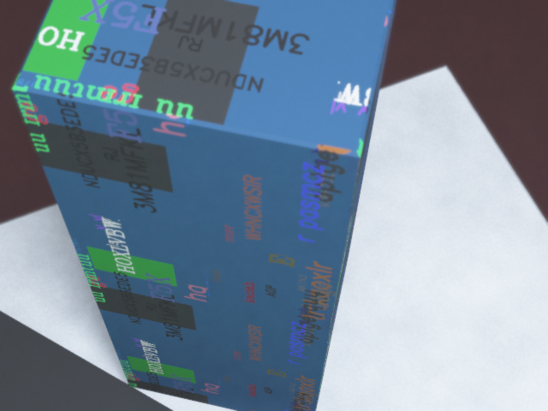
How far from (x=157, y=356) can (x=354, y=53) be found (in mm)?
164

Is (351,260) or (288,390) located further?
(351,260)

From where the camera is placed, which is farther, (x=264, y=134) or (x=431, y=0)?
(x=431, y=0)

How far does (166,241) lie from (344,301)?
0.160m

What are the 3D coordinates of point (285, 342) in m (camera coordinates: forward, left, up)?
(0.286, -0.004, -0.042)

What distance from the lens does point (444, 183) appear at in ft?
1.365

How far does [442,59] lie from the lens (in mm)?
1429

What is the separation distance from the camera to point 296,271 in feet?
0.787

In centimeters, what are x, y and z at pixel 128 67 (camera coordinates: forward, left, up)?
(19.6, 3.0, 2.9)

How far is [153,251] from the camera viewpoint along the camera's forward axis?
249 mm

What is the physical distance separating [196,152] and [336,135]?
1.24 inches

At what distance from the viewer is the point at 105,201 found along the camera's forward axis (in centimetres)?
23.0

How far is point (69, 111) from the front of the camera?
0.196m

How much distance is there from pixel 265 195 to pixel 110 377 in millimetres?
186

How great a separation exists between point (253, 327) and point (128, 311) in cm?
4.1

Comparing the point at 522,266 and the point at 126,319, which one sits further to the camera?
the point at 522,266

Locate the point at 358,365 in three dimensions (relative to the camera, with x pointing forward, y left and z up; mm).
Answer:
(375, -34, -64)

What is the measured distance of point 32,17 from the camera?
1459 millimetres

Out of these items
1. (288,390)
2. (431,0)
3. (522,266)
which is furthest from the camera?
(431,0)

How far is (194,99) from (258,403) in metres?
0.183

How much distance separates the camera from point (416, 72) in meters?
1.416

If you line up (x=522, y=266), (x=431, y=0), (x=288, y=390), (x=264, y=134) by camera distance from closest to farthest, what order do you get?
(x=264, y=134)
(x=288, y=390)
(x=522, y=266)
(x=431, y=0)

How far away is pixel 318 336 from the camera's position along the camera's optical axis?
0.905 feet
